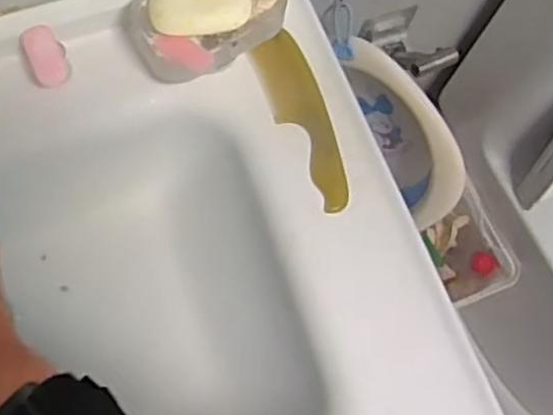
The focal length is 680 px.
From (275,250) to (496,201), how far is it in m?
0.623

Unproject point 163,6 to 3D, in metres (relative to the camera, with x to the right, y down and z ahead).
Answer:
(-0.097, -0.172, 0.554)

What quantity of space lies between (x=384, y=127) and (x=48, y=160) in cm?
49.1

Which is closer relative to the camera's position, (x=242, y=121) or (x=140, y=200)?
(x=242, y=121)

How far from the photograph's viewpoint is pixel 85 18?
23.70 inches

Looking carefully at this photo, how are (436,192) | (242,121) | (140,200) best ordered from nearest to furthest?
(242,121), (140,200), (436,192)

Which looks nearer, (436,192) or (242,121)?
(242,121)

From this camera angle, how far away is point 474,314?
1.312 m

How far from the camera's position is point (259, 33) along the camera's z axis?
58.2 centimetres

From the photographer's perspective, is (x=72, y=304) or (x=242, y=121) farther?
(x=72, y=304)

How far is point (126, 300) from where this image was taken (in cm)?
69.2

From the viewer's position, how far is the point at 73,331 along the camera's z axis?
698 mm

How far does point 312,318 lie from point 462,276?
690 millimetres

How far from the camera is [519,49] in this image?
0.938 m

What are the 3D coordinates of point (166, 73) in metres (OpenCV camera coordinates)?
(-0.097, -0.119, 0.578)

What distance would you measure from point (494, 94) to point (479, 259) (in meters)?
0.284

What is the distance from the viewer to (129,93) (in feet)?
2.049

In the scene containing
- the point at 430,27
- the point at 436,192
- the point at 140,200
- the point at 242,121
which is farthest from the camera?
the point at 430,27

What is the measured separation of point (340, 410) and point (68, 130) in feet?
1.151

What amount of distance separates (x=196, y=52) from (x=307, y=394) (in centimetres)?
29.2

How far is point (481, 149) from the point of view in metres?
1.099

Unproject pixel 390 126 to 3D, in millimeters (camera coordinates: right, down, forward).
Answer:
(153, -117, 957)

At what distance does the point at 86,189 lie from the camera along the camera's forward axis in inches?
26.42
